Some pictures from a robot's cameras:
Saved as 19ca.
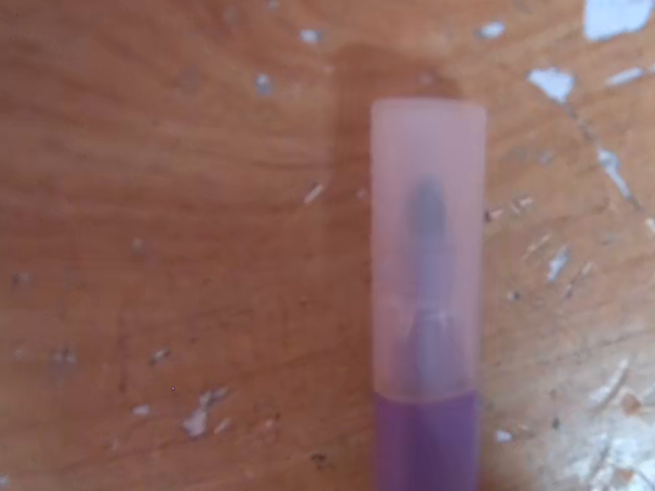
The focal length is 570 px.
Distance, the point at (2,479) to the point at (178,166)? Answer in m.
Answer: 0.054
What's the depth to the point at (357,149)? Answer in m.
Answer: 0.085
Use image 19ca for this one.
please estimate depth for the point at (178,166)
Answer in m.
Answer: 0.090
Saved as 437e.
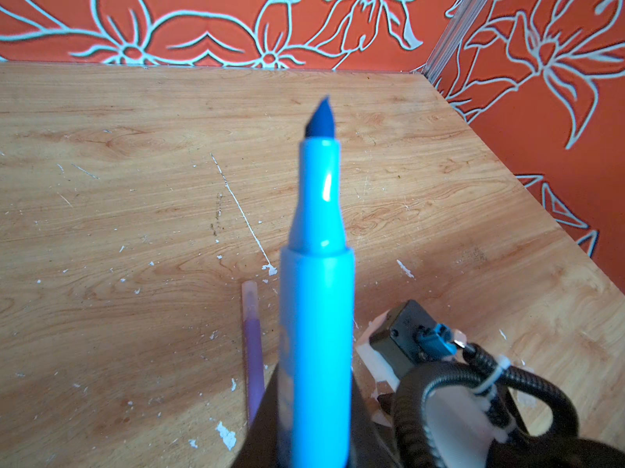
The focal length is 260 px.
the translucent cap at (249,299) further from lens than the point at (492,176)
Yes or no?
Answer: No
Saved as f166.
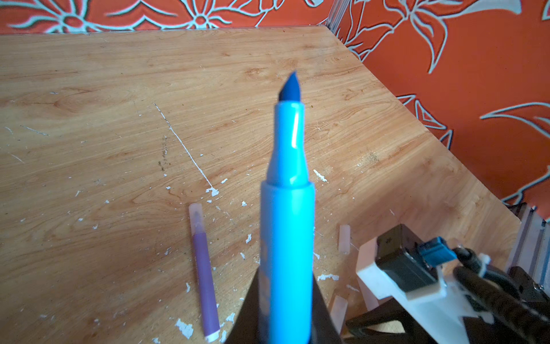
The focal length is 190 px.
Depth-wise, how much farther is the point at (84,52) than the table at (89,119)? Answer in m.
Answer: 0.053
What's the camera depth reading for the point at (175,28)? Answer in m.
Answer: 0.447
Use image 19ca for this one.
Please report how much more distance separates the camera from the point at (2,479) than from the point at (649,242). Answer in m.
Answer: 0.020
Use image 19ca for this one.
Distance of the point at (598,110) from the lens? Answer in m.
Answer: 0.079
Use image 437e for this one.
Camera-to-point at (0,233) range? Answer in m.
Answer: 0.235
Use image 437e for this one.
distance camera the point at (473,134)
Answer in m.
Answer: 0.581
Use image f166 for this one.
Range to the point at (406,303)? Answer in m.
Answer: 0.138
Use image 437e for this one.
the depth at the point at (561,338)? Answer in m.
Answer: 0.361
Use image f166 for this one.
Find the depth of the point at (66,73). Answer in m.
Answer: 0.296
